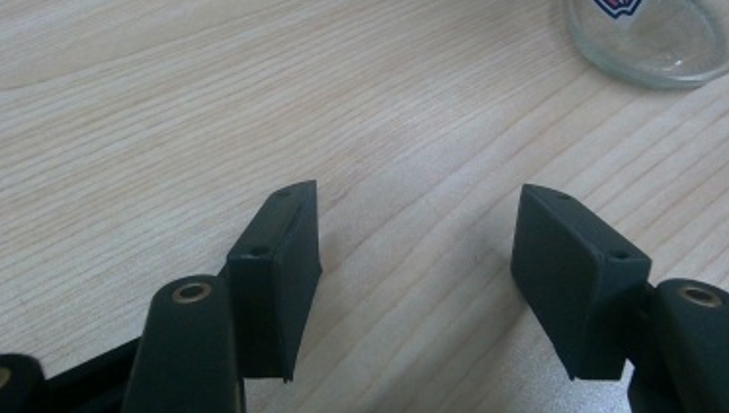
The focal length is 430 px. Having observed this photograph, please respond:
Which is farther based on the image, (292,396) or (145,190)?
(145,190)

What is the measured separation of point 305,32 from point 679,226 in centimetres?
13.0

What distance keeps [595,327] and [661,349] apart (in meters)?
0.011

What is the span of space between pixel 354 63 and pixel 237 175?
0.054 meters

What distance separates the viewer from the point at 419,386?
0.318 feet

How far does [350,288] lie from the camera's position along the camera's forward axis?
0.353 feet

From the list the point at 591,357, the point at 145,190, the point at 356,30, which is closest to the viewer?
the point at 591,357

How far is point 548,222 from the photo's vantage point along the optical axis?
80mm

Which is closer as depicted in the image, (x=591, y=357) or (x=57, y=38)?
(x=591, y=357)

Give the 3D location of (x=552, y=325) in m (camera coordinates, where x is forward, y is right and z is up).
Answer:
(0.079, 0.036, -0.023)

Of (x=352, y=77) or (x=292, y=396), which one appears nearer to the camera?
(x=292, y=396)

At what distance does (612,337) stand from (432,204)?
58 millimetres

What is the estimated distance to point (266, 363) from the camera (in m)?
0.072

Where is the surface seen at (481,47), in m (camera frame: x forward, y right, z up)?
(0.144, 0.040, 0.054)

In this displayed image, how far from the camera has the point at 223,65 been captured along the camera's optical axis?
14.1cm

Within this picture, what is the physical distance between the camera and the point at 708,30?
14.3 cm

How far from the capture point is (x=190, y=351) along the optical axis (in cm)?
5.5

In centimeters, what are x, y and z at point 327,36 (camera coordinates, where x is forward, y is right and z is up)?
(14.6, -1.3, 5.9)

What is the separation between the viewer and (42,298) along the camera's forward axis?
108mm

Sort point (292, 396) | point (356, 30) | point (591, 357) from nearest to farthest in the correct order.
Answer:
1. point (591, 357)
2. point (292, 396)
3. point (356, 30)

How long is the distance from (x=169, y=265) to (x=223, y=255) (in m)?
0.014

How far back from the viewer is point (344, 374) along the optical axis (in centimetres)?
9.8

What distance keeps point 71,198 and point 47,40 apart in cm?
6.6
